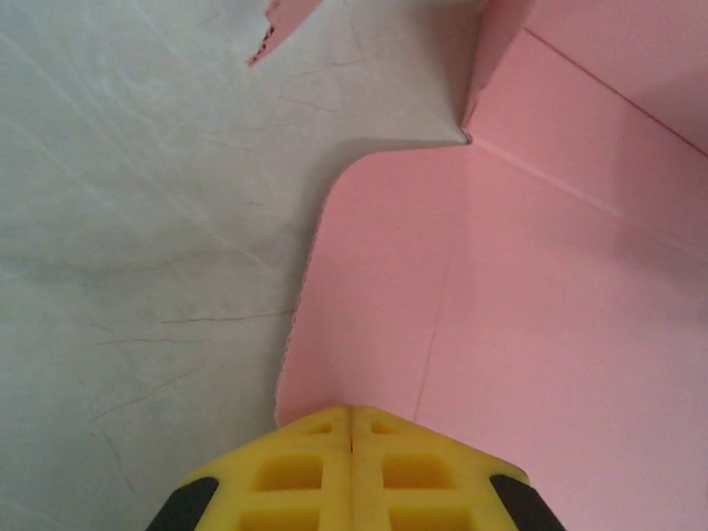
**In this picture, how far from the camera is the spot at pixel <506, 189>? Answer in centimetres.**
12.1

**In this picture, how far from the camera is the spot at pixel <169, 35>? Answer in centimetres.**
8.5

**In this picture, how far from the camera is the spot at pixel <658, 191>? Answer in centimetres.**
15.2

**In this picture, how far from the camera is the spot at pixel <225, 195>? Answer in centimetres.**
8.9

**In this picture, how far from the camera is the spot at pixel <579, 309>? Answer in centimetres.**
13.3

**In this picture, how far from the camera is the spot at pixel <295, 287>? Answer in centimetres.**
9.6

